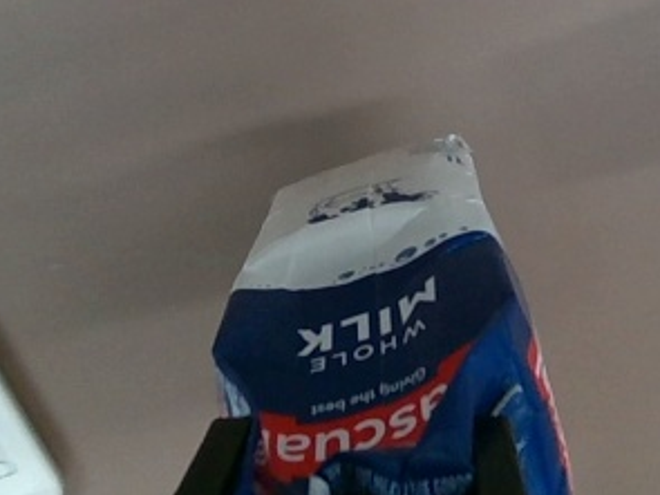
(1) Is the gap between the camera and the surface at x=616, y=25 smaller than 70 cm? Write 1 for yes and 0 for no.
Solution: 1
